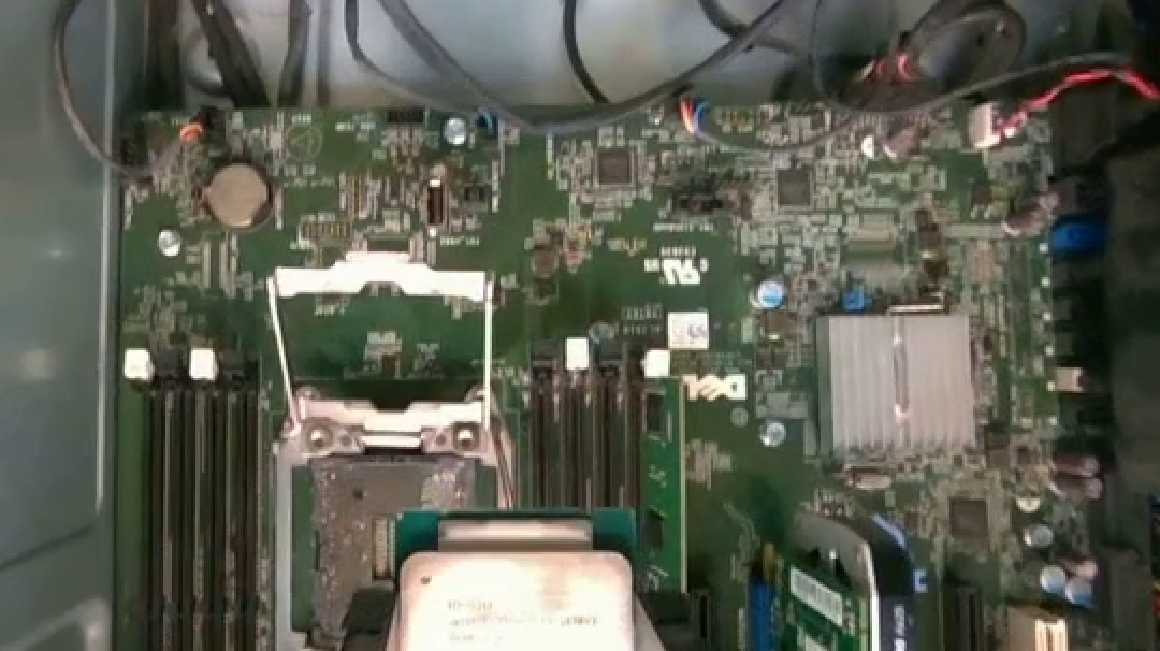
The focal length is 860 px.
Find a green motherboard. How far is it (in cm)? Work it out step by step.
Position in the image: (703, 304)
Opposite edges: (119, 409), (1055, 409)
Apparent size = 1055 - 119 = 936 px
True size ~ 30.0 cm
Distance from the camera = focal length * true size / apparent size = 860 * 30.0 / 936 = 27.6 cm
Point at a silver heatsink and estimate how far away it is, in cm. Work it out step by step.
Position in the image: (894, 370)
Opposite edges: (821, 386), (971, 379)
Apparent size = sqrt((971 - 821)**2 + (386 - 379)**2) = 150 px
True size ~ 4.6 cm
Distance from the camera = focal length * true size / apparent size = 860 * 4.6 / 150 = 26.4 cm
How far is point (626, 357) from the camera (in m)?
0.267
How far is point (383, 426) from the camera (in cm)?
26.6
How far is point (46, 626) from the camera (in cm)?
23.5
